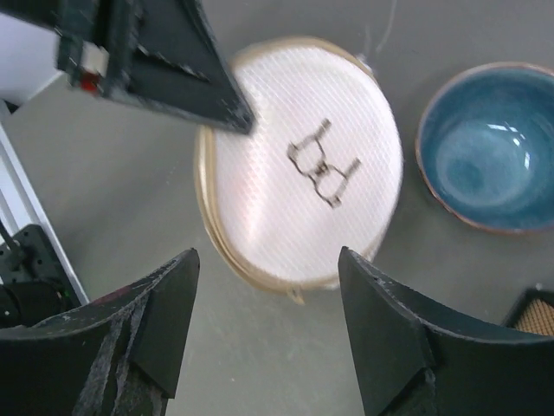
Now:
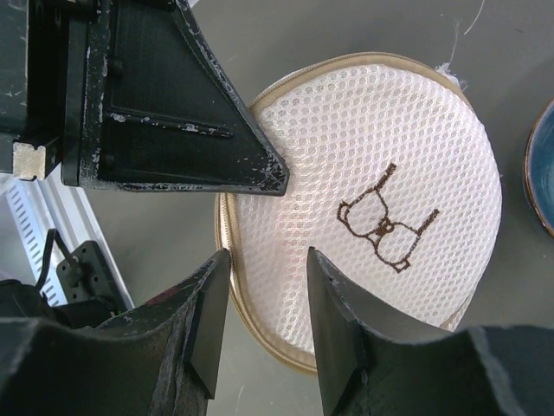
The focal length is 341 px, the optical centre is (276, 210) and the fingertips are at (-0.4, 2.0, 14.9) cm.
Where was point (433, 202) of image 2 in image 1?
[355, 153]
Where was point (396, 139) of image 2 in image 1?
[329, 103]
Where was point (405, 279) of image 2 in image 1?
[337, 213]
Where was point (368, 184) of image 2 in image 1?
[310, 133]
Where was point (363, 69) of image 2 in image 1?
[307, 49]
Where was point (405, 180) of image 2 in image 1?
[336, 134]
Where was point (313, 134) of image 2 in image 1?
[272, 91]
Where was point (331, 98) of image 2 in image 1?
[284, 66]
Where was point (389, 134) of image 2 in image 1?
[324, 98]
